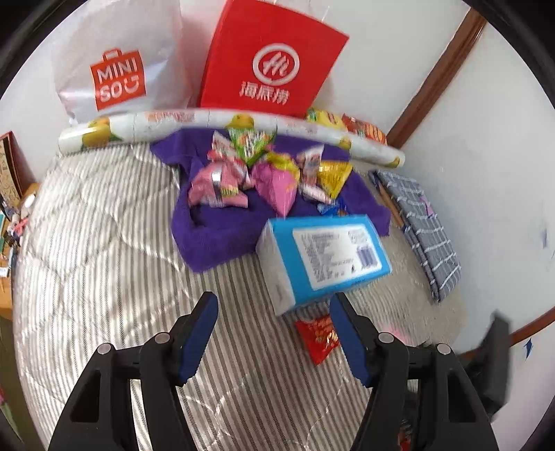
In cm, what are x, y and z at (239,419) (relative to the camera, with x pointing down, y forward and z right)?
(17.3, 15.2, -3.3)

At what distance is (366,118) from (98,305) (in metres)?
0.818

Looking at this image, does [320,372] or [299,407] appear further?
[320,372]

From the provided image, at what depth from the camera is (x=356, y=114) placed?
1.868ft

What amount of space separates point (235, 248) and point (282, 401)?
175 millimetres

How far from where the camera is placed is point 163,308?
186 millimetres

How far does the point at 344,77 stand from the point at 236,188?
1.673ft

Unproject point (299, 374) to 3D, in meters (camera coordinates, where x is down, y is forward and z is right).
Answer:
(0.144, 0.198, 0.028)

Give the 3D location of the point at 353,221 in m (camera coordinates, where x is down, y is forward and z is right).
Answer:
(-0.025, 0.263, 0.104)

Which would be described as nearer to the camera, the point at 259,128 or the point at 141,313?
the point at 141,313

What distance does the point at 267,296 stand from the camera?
236mm

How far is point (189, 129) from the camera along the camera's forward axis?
0.285 metres

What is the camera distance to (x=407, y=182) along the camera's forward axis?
0.504m

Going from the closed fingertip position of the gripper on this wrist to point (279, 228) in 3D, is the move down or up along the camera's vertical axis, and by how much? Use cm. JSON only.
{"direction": "up", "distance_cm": 4.8}

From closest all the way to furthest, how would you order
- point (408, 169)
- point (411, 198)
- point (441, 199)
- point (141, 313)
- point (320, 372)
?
point (141, 313) → point (320, 372) → point (411, 198) → point (441, 199) → point (408, 169)

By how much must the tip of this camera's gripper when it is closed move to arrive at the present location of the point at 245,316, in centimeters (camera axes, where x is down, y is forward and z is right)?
(4.5, 8.3, -3.0)

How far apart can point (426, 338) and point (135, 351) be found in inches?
16.76

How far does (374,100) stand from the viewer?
0.525 m

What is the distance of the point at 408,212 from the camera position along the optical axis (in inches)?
15.54

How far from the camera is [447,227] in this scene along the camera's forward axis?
562 mm

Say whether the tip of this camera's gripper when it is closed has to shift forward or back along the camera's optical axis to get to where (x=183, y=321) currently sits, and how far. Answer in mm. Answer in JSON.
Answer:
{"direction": "back", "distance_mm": 44}

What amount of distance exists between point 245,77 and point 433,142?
67.6 centimetres

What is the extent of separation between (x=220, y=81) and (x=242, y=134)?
0.446ft

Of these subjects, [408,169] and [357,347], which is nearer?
[357,347]

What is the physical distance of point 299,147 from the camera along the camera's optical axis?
15.21 inches

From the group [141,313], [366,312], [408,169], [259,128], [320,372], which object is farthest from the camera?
[408,169]

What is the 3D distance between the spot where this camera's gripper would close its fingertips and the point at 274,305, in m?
0.101
